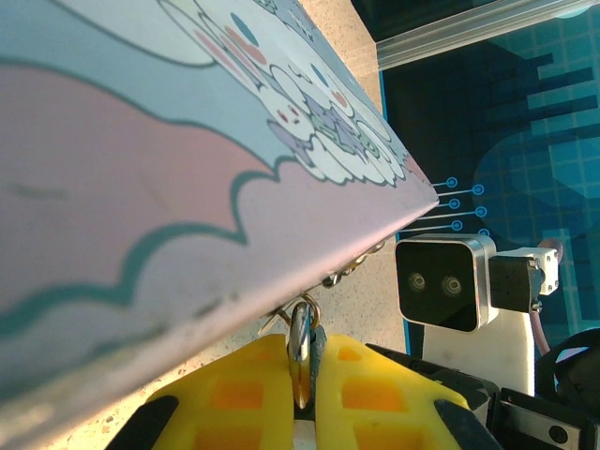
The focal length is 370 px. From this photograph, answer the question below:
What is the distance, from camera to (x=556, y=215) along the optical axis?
21.42 inches

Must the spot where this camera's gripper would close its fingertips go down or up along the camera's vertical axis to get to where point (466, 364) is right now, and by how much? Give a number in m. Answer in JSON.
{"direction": "down", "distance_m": 0.033}

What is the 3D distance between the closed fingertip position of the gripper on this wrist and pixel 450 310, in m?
0.10

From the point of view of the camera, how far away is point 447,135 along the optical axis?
0.62 m

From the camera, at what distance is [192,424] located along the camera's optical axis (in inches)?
2.28

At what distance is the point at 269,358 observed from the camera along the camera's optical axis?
0.08 metres

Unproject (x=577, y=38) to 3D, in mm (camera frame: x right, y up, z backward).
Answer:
(417, 279, -543)

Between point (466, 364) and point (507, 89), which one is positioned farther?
point (507, 89)

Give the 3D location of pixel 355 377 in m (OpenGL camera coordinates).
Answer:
(0.011, -0.030, -0.071)

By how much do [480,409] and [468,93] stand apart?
0.60 metres

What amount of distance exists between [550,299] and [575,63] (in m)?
0.36

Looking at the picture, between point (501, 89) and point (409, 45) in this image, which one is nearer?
point (501, 89)

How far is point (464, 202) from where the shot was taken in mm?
606

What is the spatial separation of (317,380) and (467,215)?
0.60 m

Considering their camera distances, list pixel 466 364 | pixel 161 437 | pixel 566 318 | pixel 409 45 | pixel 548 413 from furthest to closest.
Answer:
pixel 409 45 > pixel 566 318 > pixel 466 364 > pixel 548 413 > pixel 161 437

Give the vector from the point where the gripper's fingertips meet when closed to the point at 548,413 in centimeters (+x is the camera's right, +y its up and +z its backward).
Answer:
(9.9, -4.2, -5.3)

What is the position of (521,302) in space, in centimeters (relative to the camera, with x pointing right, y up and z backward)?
(9.5, -3.3, -15.5)

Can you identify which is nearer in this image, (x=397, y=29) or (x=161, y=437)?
(x=161, y=437)

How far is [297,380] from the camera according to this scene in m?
0.08

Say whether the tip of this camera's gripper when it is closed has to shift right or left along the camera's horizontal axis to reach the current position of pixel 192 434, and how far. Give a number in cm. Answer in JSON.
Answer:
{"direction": "left", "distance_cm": 1.8}

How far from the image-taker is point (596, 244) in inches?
20.44

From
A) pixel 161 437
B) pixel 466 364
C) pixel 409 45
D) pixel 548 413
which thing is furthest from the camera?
pixel 409 45

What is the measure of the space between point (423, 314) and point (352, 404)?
12.2 cm

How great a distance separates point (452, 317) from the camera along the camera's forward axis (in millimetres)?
167

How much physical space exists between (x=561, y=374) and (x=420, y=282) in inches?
3.82

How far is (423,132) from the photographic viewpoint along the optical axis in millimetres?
645

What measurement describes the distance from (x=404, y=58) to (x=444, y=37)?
2.81 inches
